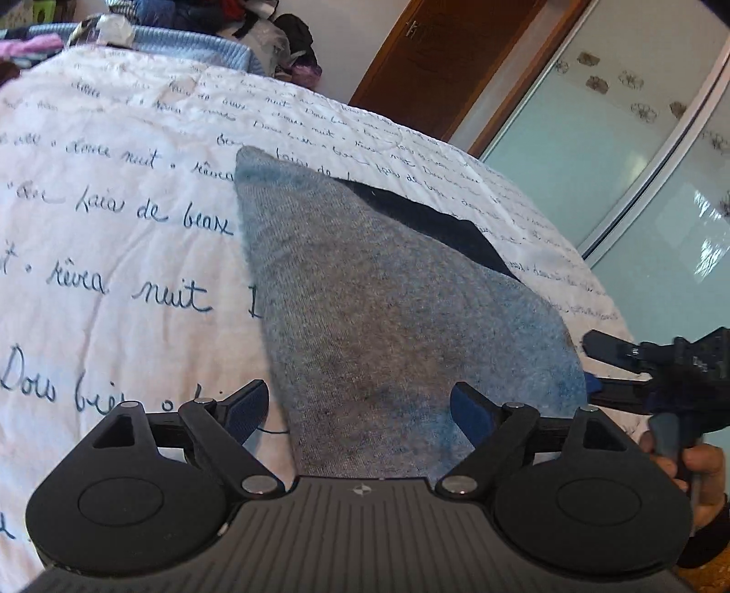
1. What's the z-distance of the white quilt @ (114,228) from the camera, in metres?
0.156 metres.
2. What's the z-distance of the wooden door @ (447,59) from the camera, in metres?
1.997 metres.
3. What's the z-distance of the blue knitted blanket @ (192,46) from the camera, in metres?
0.597 metres.
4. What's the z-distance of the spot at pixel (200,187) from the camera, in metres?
0.208 metres.
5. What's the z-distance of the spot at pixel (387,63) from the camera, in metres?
1.955 metres.
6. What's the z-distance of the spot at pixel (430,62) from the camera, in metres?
2.000 metres.
